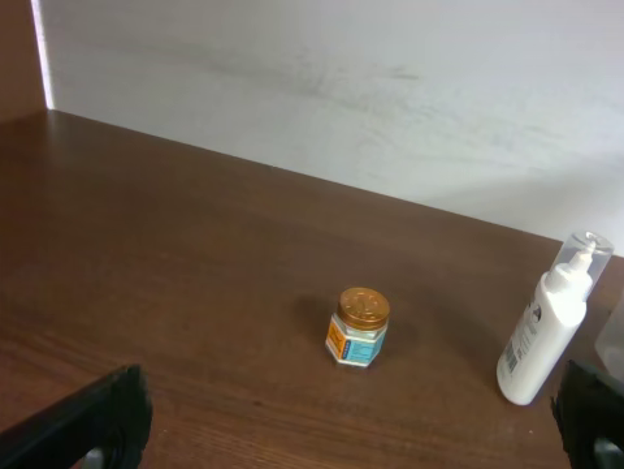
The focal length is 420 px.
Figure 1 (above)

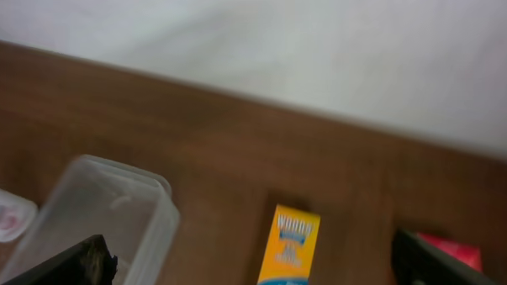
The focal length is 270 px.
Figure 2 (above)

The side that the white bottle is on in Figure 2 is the left.
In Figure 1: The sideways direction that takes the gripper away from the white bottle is left.
